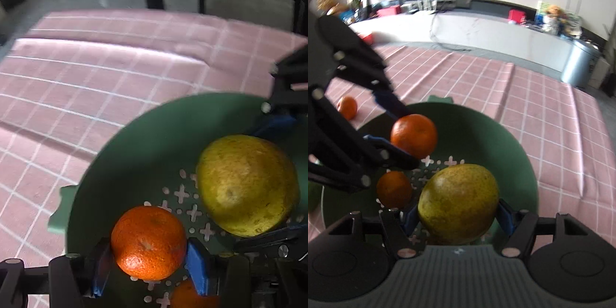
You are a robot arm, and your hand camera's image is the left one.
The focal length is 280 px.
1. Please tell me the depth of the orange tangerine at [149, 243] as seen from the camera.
12.2 cm
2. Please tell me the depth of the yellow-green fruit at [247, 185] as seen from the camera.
13.5 cm
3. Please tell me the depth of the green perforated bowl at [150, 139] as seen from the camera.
19.8 cm
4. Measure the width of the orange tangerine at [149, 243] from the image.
3.6 cm
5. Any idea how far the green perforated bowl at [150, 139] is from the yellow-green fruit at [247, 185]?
8.6 cm
